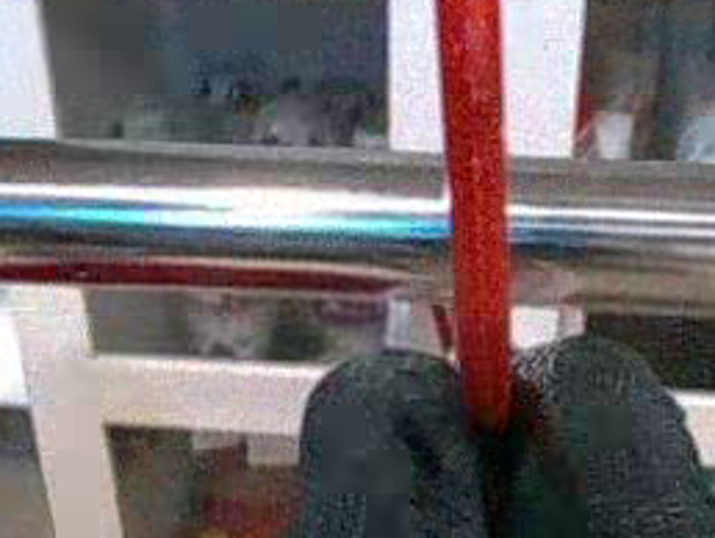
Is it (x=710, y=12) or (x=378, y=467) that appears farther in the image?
(x=710, y=12)

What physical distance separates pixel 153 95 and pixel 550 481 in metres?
0.825

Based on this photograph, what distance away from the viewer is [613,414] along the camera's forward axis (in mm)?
79

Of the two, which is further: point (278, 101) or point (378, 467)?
point (278, 101)

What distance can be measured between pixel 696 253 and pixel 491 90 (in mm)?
74

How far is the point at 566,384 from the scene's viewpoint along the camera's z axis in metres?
0.083

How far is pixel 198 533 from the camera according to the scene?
1075mm

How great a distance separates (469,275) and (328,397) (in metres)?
0.017

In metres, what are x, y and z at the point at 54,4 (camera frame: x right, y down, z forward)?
(-0.203, -0.178, 0.771)

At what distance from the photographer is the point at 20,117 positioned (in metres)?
0.793

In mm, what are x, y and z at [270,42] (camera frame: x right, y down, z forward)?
(-65, -169, 854)

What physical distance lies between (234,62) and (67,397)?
29.5 centimetres

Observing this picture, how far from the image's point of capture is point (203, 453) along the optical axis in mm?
1051

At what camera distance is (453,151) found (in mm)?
76

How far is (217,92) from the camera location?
0.875 meters

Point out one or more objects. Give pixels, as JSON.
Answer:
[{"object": "shiny metal rail", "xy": [358, 220]}]

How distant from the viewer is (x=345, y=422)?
0.082m
